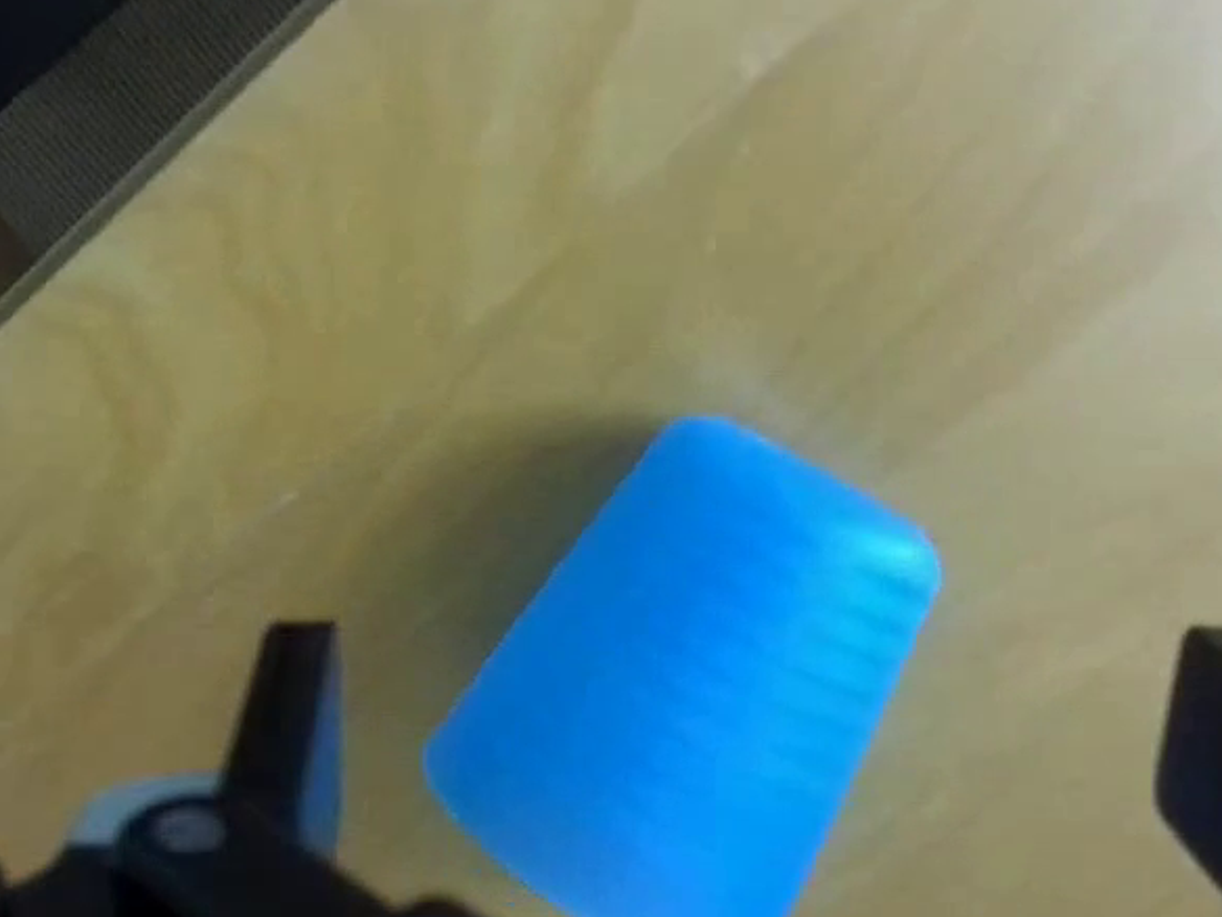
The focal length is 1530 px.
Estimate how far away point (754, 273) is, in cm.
30.5
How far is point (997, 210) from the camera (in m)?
0.298
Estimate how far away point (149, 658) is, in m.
0.340
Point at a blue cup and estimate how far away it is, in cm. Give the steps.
Location: (647, 750)
Opposite edges: (567, 908), (806, 462)
Size in the image = √((806 - 567)² + (908 - 462)²) = 506 px
Real size ≈ 8.7 cm
Distance from the camera = focal length × real size / size in the image = 1530 × 8.7 / 506 = 26.3 cm
